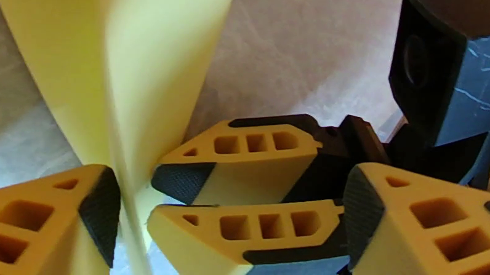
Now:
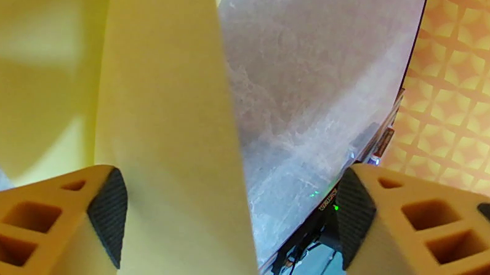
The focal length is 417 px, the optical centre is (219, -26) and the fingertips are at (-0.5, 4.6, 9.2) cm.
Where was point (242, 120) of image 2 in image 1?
[273, 88]
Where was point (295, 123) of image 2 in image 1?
[322, 96]
